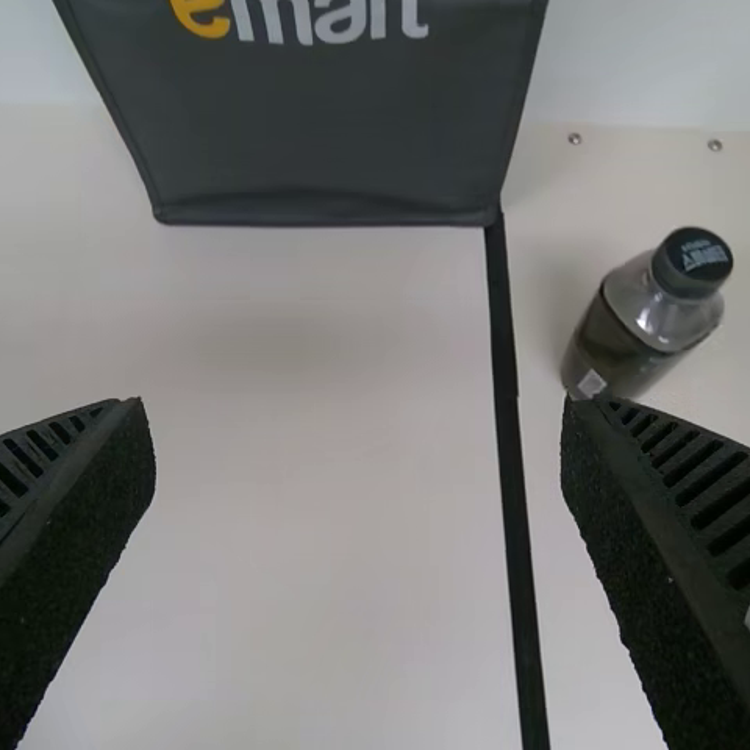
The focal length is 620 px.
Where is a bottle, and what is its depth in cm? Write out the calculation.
Location: (655, 308)
Opposite edges: (608, 273), (679, 356)
Span in the image = √((679 - 608)² + (356 - 273)²) = 109 px
True span ≈ 6.6 cm
Distance from the camera = focal length · true span / span in the image = 620 · 6.6 / 109 = 37.5 cm
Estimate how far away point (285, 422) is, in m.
0.46
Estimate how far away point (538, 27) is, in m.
0.37
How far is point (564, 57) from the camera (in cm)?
53.5
